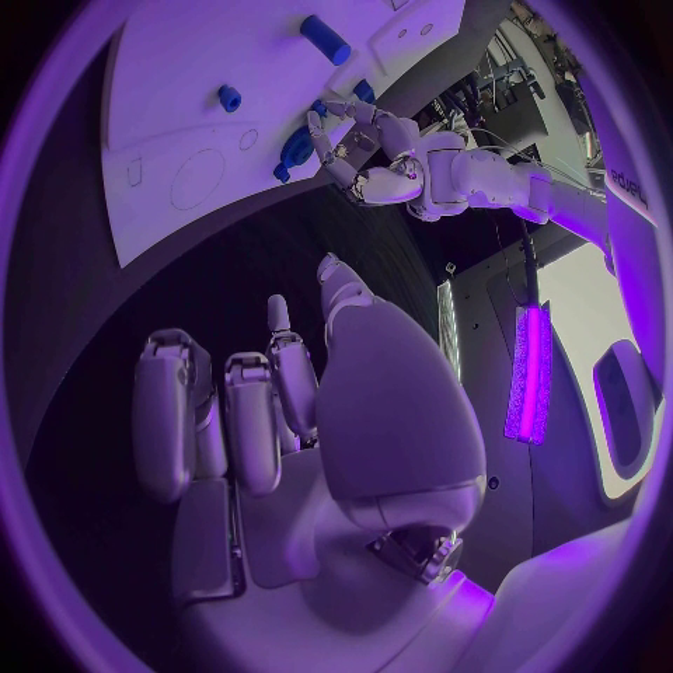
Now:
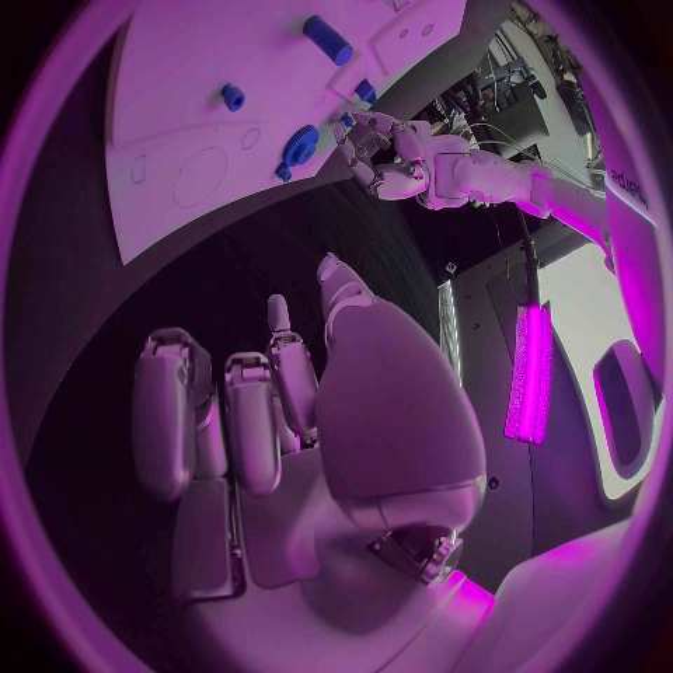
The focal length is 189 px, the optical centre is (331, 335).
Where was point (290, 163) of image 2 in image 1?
[289, 164]
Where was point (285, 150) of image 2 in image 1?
[283, 151]
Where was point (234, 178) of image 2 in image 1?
[233, 180]
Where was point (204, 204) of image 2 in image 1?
[202, 205]
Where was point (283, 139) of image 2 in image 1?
[282, 140]
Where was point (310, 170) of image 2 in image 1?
[309, 171]
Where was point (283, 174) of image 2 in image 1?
[282, 175]
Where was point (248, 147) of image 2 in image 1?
[246, 149]
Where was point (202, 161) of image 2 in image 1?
[200, 163]
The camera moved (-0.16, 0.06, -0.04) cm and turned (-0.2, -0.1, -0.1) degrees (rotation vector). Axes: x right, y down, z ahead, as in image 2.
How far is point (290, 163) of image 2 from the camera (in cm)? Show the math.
In image 1: (289, 164)
Lens distortion: too large to triangulate
Estimated depth ≈ 23.4 cm
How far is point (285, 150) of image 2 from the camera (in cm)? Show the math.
In image 1: (283, 151)
Lens distortion: too large to triangulate
Estimated depth ≈ 21.1 cm
